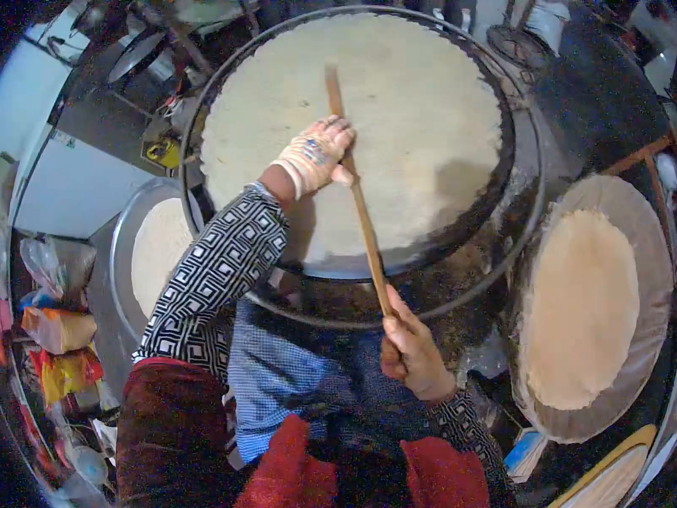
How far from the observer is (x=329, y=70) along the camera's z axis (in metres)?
0.44

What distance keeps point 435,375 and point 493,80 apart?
1.841 ft

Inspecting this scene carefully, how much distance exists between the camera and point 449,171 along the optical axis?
1.272ft

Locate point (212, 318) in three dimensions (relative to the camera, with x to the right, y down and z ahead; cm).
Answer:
(-12.7, 6.5, 23.4)

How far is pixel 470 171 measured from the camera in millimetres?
382

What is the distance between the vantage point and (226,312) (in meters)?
0.25

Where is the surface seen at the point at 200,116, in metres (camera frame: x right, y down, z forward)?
(-0.342, -0.330, 0.505)

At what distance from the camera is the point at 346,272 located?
403 mm

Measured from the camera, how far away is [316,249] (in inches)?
16.04

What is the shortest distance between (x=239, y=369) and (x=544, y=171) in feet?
2.39

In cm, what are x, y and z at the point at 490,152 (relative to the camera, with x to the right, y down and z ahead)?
(26.4, -17.9, 37.6)

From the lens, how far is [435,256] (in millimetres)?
387

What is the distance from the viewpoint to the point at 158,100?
85.5 cm

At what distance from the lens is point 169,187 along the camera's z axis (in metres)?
0.76
